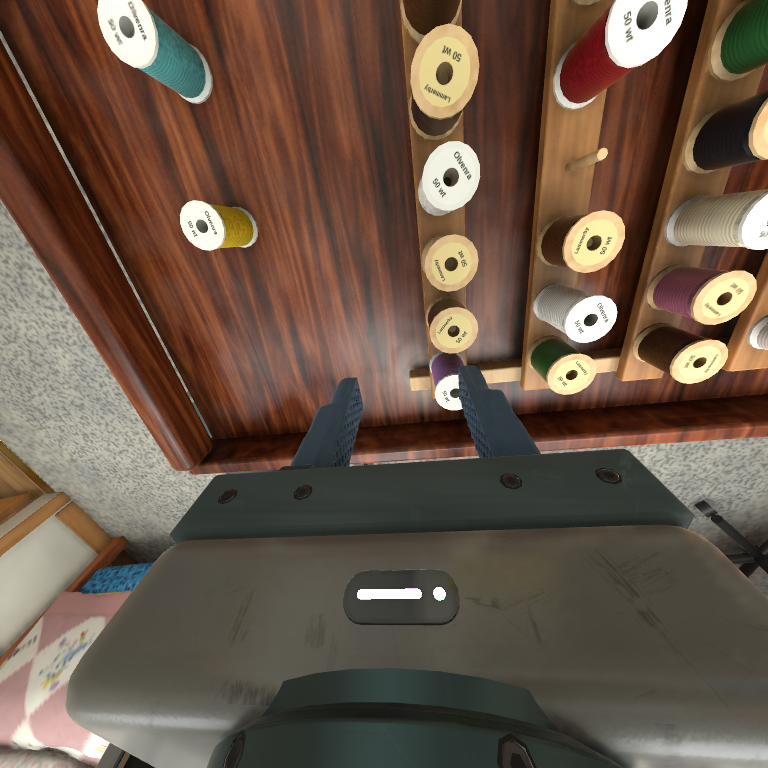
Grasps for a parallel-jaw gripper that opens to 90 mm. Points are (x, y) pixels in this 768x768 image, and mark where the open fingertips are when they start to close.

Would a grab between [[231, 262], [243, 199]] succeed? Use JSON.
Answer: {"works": true}

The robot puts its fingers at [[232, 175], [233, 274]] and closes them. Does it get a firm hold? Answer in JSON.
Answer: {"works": true}

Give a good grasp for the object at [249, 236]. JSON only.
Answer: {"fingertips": [[219, 185], [234, 264]]}

